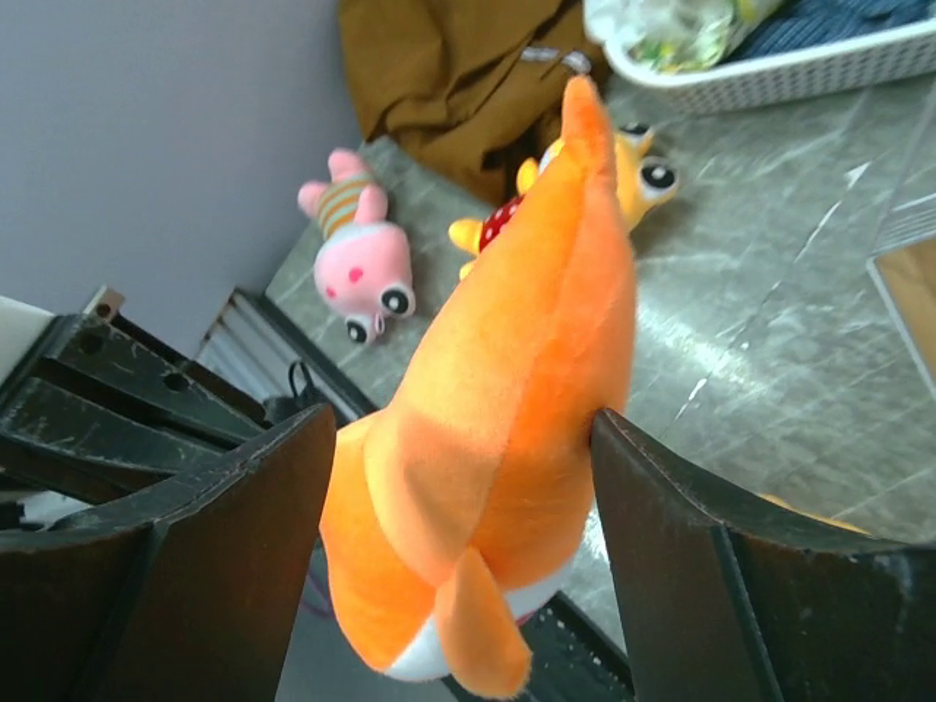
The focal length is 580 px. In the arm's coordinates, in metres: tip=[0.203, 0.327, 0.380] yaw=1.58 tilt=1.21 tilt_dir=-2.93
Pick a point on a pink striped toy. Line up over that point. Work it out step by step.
Pink striped toy: at (361, 271)
Spot straight below the gripper: (458, 419)
Offset right in the image: about -0.276 m
Offset up in the image: about 0.209 m
Image right, in the arm's axes = (cos(yaw), sin(yaw)) = (cos(1.58), sin(1.58)) = (-0.009, 1.000)
Image up, in the arm's axes = (-sin(yaw), cos(yaw)) = (-1.000, -0.009)
Move = offset right * image right + offset up * image up = -0.276 * (-0.009, 1.000) + 0.209 * (-1.000, -0.009) = (-0.207, -0.278) m
New position = tip + move = (0.203, 0.327) + (-0.207, -0.278) = (-0.004, 0.049) m
Distance to move = sqrt((-0.207)^2 + (-0.278)^2) = 0.347 m
Lined up before the move (within 0.02 m)? 0.347 >= 0.02, so no
